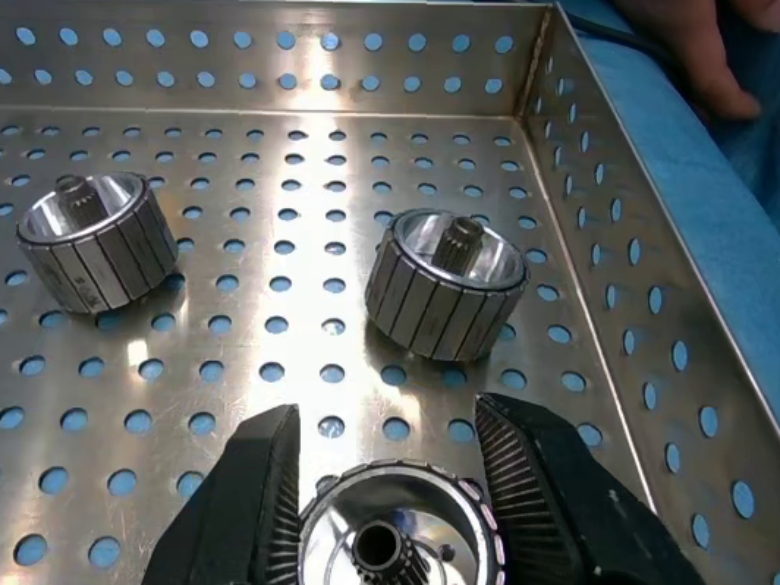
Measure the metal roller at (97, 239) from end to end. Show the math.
Physical size ~ 4.0 cm
Endpoints: (64, 179), (130, 300)
Size in pixels = sqrt((130 - 64)**2 + (300 - 179)**2) = 138 px
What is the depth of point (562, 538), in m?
0.066
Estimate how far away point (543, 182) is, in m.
0.217
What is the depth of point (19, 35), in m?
0.217
